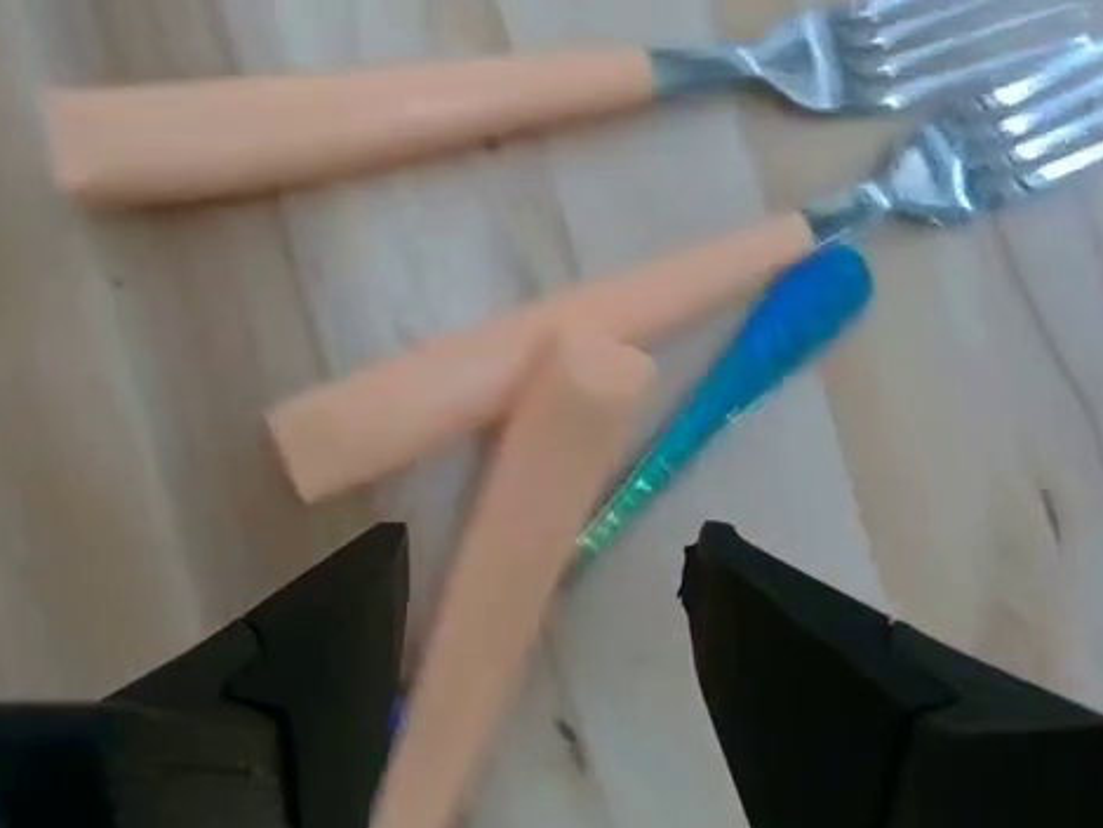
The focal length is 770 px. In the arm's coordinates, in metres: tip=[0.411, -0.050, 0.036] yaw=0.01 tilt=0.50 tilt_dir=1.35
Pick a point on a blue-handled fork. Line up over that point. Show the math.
Blue-handled fork: at (725, 403)
Going straight down, the gripper lands at: (508, 550)
Offset right in the image ≈ 0.045 m
Offset up in the image ≈ 0.030 m
Image right, in the arm's axes = (cos(yaw), sin(yaw)) = (cos(0.01), sin(0.01)) = (1.000, 0.010)
Image up, in the arm's axes = (-sin(yaw), cos(yaw)) = (-0.010, 1.000)
Move = offset right × image right + offset up × image up = 0.045 × (1.000, 0.010) + 0.030 × (-0.010, 1.000) = (0.045, 0.030) m
New position = tip + move = (0.411, -0.050) + (0.045, 0.030) = (0.456, -0.020) m
Length of the move = √(0.045² + 0.030²) = 0.054 m
Lined up already (within 0.02 m)? 0.054 ≥ 0.02, so no
